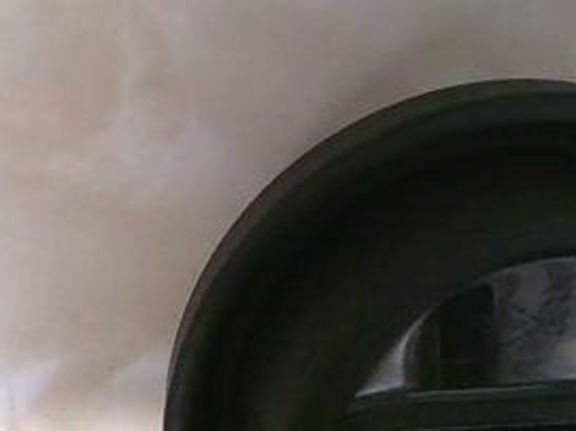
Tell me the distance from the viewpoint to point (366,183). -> around 3.9 inches
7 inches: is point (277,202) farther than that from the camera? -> no
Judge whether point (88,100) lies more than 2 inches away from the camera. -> yes
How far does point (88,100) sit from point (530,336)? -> around 2.5 inches
